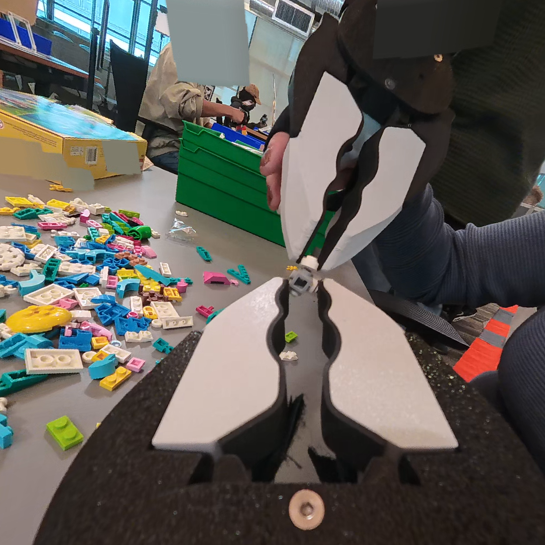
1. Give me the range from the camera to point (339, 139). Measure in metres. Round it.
0.15
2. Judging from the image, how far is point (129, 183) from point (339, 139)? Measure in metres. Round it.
0.51
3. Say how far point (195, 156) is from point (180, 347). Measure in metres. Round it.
0.50
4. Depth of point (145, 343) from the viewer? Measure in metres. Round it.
0.22
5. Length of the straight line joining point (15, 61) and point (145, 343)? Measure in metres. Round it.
2.75
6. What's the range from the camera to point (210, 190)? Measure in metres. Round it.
0.55
